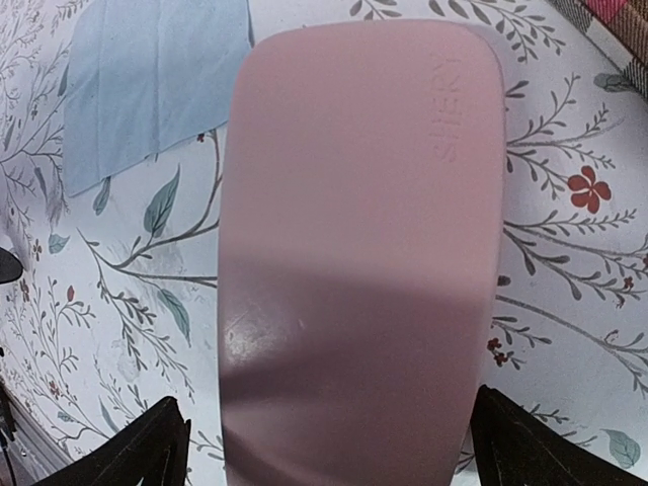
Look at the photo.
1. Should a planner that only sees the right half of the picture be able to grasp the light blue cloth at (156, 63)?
no
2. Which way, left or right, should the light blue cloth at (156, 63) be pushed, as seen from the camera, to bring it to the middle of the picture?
right
